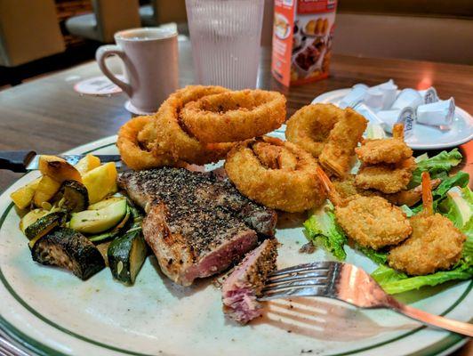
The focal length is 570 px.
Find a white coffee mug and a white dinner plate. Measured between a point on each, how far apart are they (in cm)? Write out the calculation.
White coffee mug: pixel (144, 65), depth: about 59.9 cm
White dinner plate: pixel (424, 131), depth: about 53.7 cm
Offset in the image plane: about 28.4 cm
Depth offset = 59.9 - 53.7 = 6.2 cm
Straight-line distance = sqrt(offset in the image plane^2 + depth offset^2) = sqrt(28.4^2 + 6.2^2) = 29.1 cm
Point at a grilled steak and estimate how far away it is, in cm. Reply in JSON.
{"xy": [195, 221], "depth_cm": 41.2}
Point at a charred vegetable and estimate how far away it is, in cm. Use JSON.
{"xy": [68, 253], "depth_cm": 38.7}
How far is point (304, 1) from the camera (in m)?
0.629
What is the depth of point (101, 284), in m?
0.387
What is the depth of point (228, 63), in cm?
63.6
